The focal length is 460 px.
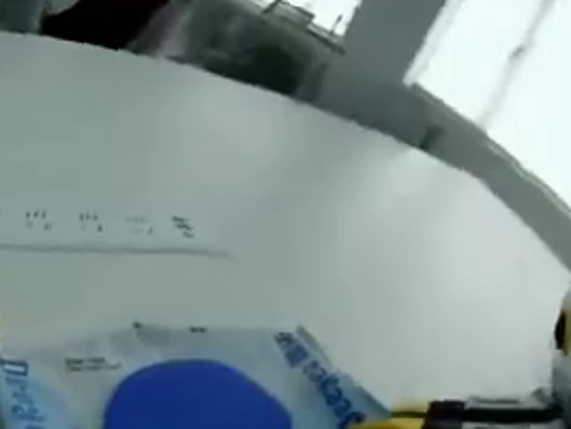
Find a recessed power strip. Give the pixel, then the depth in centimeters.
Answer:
(39, 226), 30.8 centimeters

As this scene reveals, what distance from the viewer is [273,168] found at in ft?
1.97

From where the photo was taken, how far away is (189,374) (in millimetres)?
244

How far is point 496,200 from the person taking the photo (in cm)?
121.6

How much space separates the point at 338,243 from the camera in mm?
502

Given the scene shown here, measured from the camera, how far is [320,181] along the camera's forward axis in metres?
0.64

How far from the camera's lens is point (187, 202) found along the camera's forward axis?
43.3 centimetres

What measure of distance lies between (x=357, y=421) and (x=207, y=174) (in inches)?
12.57

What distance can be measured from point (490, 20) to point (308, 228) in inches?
103.60

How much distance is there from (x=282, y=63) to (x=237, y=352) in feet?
4.36

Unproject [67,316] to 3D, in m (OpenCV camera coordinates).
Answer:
(-0.134, 0.061, 0.254)

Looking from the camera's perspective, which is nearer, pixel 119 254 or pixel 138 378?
pixel 138 378

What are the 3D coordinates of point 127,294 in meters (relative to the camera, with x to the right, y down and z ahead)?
(-0.107, 0.054, 0.294)

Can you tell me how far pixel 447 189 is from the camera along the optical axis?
977 mm

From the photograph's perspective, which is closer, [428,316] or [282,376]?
[282,376]

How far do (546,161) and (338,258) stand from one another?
2.19m

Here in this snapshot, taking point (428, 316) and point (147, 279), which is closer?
point (147, 279)

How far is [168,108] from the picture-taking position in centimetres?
63.1
